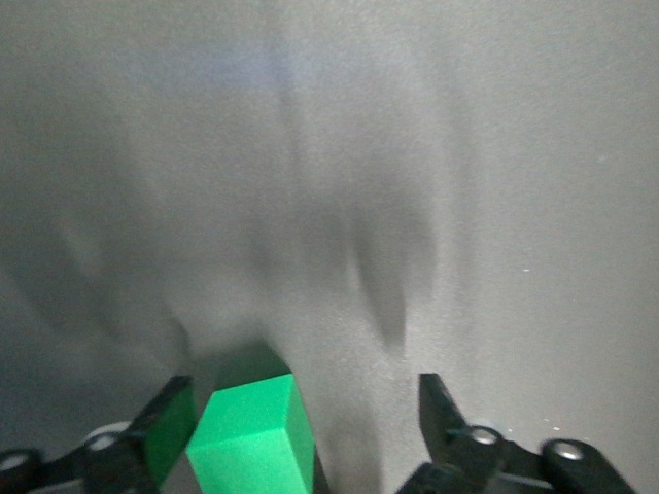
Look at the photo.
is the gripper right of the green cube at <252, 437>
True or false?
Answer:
true
